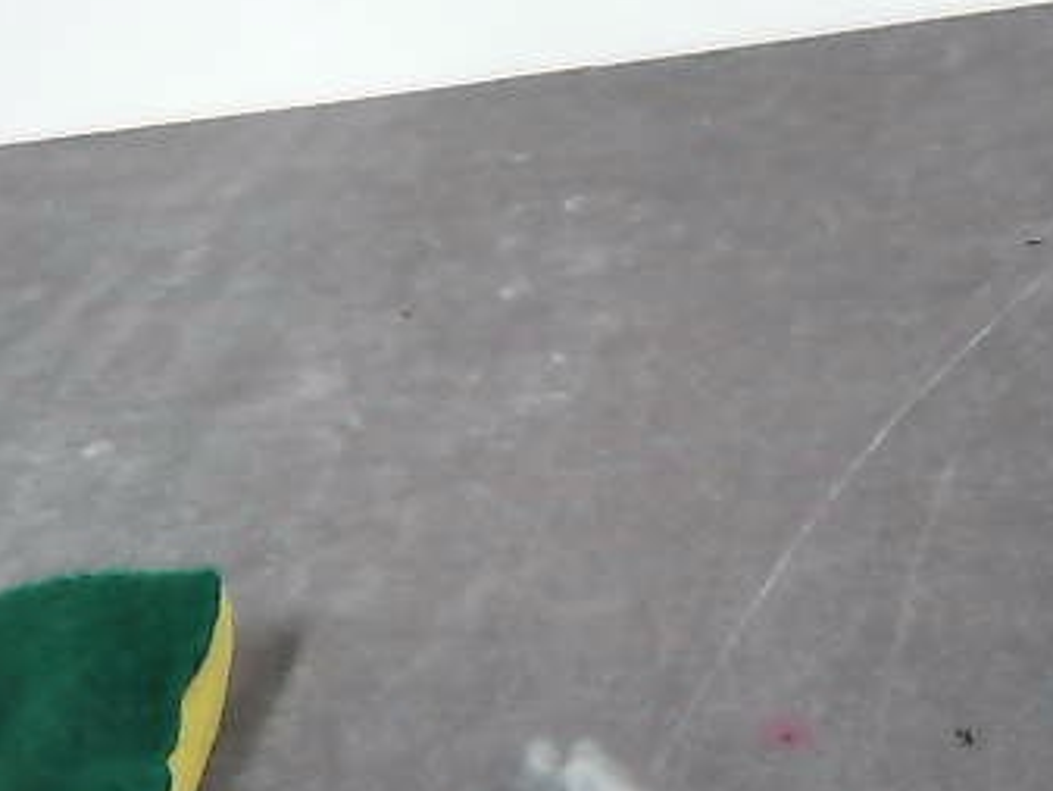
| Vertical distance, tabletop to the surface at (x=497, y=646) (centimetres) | 0.0 |
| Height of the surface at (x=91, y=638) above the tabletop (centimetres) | 3.6 |
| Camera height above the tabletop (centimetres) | 21.4 |
